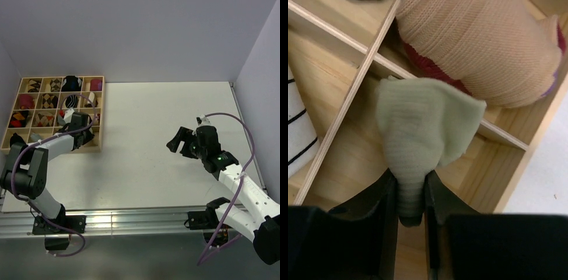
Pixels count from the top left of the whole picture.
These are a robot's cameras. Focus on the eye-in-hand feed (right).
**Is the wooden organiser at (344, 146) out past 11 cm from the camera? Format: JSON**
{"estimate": true}

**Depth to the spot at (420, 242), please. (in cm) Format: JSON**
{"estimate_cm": 18.5}

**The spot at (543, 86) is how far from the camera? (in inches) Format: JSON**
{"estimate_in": 5.1}

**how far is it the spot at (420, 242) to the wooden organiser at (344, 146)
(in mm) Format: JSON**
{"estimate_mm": 100}

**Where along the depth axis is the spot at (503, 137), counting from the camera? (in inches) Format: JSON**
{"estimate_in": 5.5}

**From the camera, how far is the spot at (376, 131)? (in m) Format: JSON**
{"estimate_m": 0.156}

